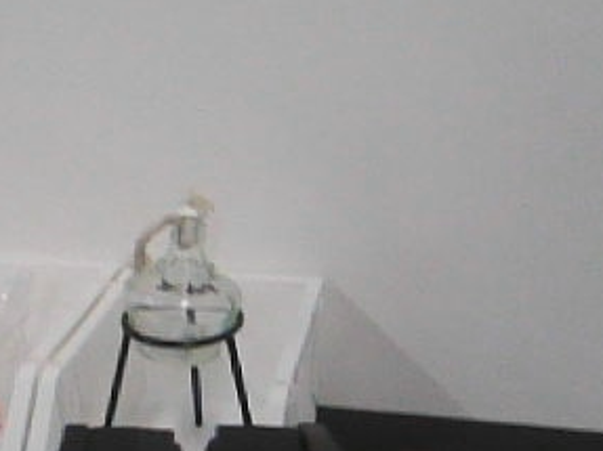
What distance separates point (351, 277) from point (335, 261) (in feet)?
0.060

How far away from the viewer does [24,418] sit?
0.625 meters

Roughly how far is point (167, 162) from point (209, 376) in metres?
0.164

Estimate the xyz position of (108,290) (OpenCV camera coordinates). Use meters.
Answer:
(-0.143, 0.049, 0.759)

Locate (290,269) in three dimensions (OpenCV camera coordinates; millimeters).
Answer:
(-8, 34, 793)

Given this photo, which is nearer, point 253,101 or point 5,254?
point 253,101

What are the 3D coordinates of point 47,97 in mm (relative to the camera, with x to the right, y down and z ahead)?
(-192, -97, 772)

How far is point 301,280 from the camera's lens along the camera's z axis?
2.587 ft

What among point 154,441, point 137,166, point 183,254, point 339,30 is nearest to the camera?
point 154,441

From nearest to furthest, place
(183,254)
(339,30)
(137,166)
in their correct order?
(183,254), (339,30), (137,166)

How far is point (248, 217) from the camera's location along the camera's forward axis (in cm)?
78.3

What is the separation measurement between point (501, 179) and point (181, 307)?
9.79 inches

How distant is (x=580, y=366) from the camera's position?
787mm

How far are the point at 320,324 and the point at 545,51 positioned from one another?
258 mm

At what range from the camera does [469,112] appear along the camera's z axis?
73.5 centimetres

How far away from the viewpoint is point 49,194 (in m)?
0.799

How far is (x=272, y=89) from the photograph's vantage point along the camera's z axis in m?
0.747

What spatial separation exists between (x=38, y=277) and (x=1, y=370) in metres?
0.083

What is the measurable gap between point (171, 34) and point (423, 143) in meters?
0.196

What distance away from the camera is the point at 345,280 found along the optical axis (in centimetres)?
78.9

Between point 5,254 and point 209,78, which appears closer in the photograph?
point 209,78

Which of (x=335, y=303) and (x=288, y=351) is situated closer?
(x=288, y=351)

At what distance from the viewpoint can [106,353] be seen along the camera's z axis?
71.4 centimetres
